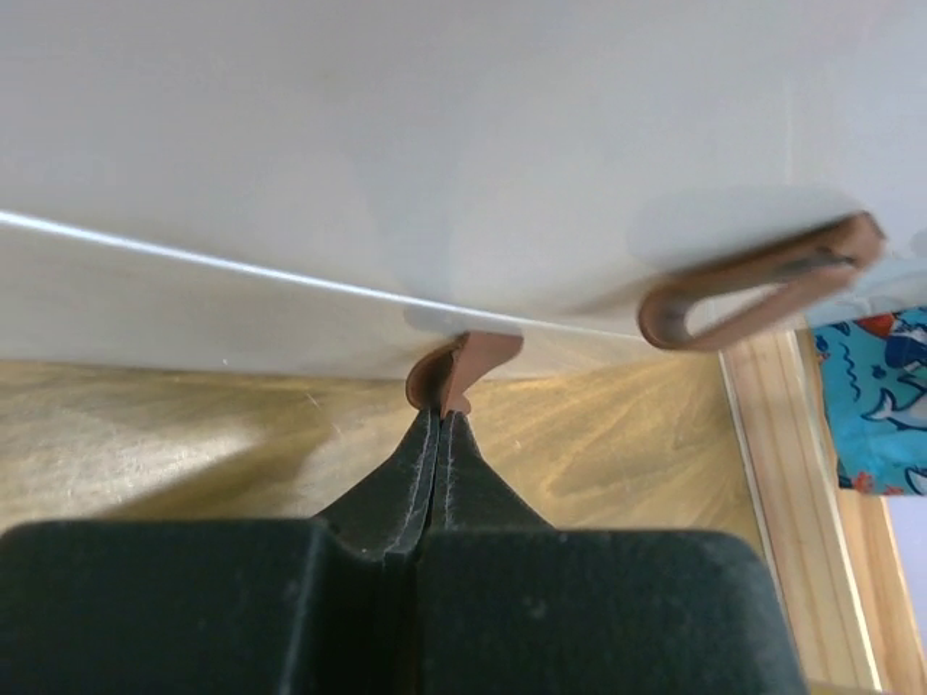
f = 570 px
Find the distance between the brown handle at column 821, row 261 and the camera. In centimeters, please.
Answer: 8.0 cm
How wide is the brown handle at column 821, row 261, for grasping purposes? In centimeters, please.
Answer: 1.2 cm
